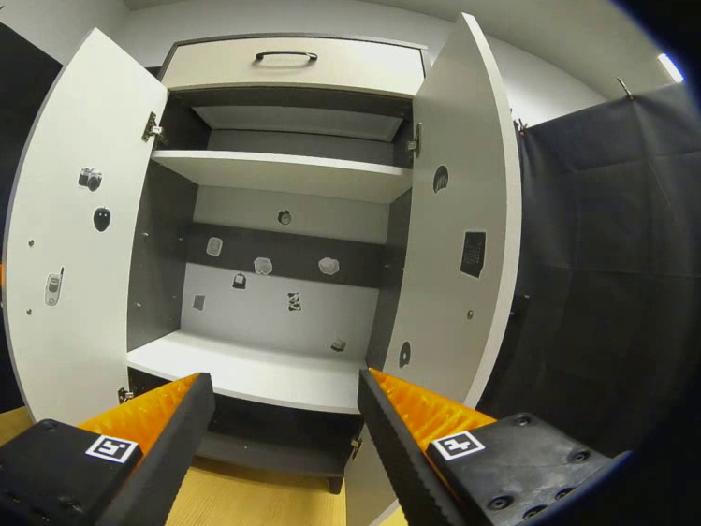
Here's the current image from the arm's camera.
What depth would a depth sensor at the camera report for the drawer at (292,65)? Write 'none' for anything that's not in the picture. 404 mm.
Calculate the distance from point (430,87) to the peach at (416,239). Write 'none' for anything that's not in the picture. none
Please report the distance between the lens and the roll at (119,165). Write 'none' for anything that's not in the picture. none
